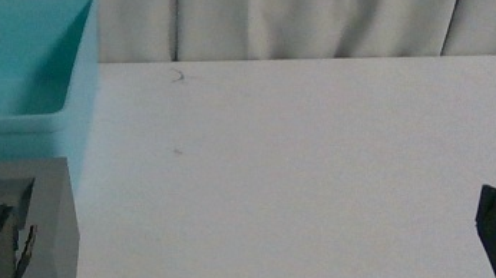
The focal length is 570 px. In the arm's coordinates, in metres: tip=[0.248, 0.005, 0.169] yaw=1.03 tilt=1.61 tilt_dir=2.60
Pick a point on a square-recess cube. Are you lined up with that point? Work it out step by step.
Square-recess cube: at (52, 252)
Where the gripper would land, going straight down: below the image
Offset right in the image ≈ -0.088 m
Offset up in the image ≈ 0.170 m
Image right, in the arm's axes = (cos(yaw), sin(yaw)) = (cos(1.03), sin(1.03)) = (0.515, 0.857)
Image up, in the arm's axes = (-sin(yaw), cos(yaw)) = (-0.857, 0.515)
Move = offset right × image right + offset up × image up = -0.088 × (0.515, 0.857) + 0.170 × (-0.857, 0.515) = (-0.191, 0.012) m
Goal = tip + move = (0.248, 0.005) + (-0.191, 0.012) = (0.057, 0.017) m
Length of the move = √((-0.191)² + 0.012²) = 0.191 m
Lined up (within 0.02 m)? 0.191 ≥ 0.02, so no
